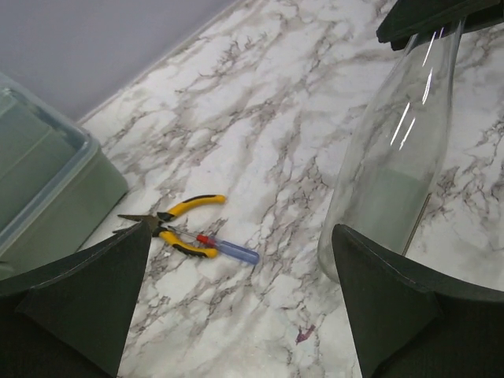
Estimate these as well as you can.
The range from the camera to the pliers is 42 centimeters.
